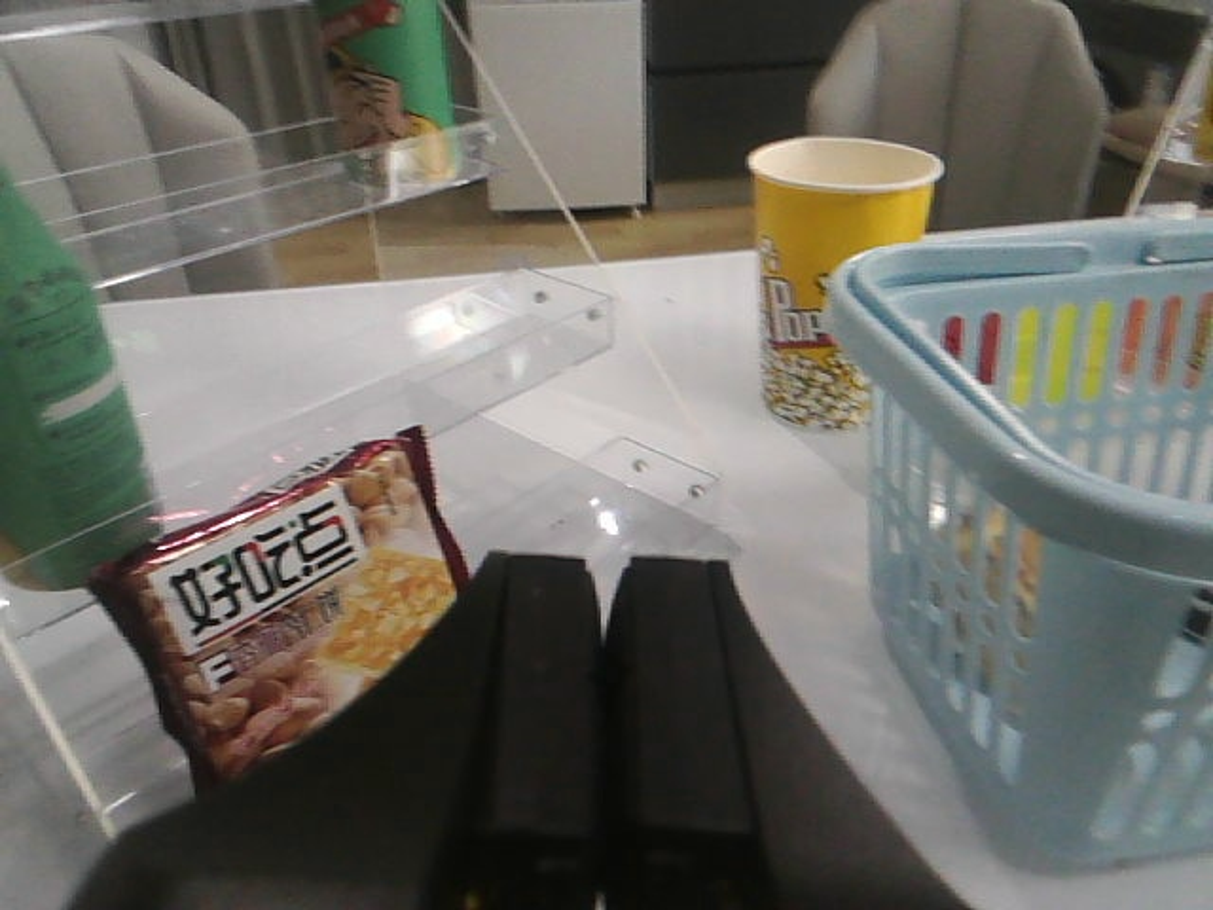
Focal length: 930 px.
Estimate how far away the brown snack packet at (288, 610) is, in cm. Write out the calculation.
True size ≈ 13.3 cm
Edges: (151, 680), (448, 531)
Apparent size = √((448 − 151)² + (680 − 531)²) = 332 px
Distance from the camera = focal length × true size / apparent size = 930 × 13.3 / 332 = 37.3 cm
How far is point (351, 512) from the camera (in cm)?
39.1
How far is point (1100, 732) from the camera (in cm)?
31.4
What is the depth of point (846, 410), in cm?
64.5
